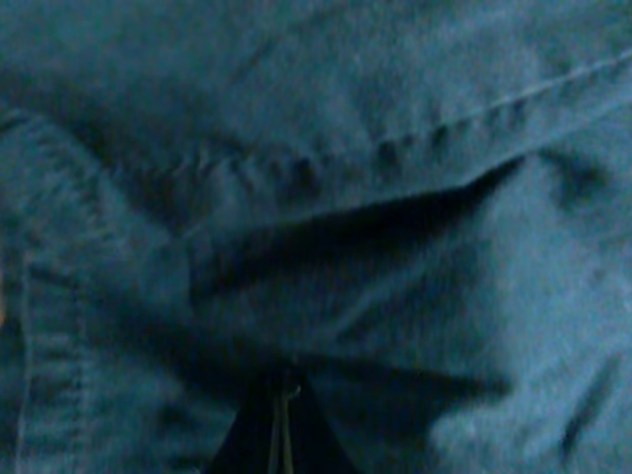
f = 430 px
I want to know how far the spot at pixel x=258, y=213 is from the camera.
1) 0.152 m
2) 0.072 m
3) 0.050 m
4) 0.105 m
4
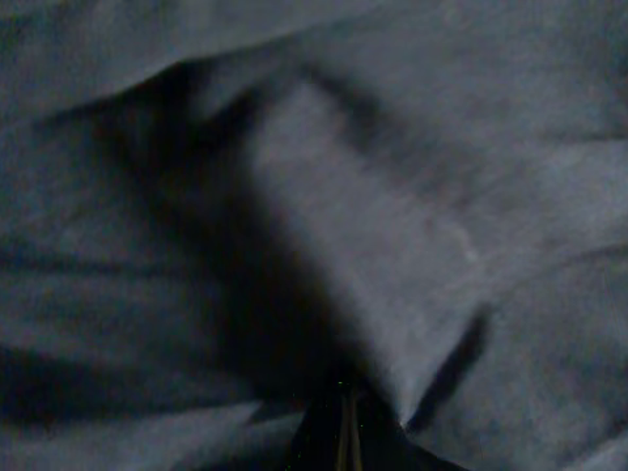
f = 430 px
I want to know how far the spot at pixel x=520, y=359 is from the camera.
1) 0.055 m
2) 0.108 m
3) 0.028 m
2
